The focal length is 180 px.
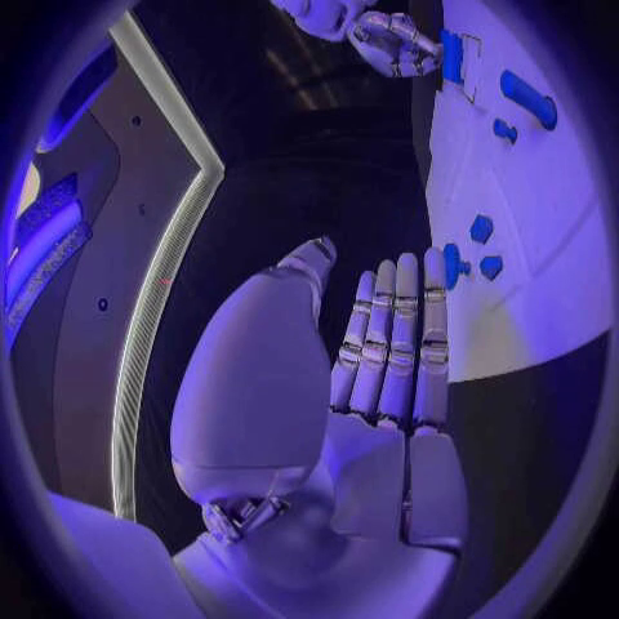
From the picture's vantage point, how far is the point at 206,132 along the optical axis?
105.5 centimetres

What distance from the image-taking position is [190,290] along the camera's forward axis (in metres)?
1.049

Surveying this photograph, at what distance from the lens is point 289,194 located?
1.042 m

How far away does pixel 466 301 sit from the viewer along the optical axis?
0.179 m

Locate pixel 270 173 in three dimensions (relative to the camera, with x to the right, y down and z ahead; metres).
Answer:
(-0.311, -0.838, 1.186)

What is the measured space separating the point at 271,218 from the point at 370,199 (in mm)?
588

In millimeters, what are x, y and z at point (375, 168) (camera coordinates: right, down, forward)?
(403, -703, 921)

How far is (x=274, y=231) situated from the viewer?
97.6cm

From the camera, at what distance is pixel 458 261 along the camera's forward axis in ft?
0.615

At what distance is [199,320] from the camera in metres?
0.943

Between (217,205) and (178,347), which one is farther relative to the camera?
(217,205)

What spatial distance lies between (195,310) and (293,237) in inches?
27.80

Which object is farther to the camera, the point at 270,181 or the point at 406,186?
the point at 270,181

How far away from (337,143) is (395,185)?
22.08 inches

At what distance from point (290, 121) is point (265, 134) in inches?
9.54

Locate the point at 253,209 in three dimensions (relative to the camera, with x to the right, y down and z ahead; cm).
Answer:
(-39.1, -55.0, 110.2)

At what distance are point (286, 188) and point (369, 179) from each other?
0.529 m

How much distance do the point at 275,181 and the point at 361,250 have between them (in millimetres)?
793

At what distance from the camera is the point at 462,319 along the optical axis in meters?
0.187

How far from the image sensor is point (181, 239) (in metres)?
1.174
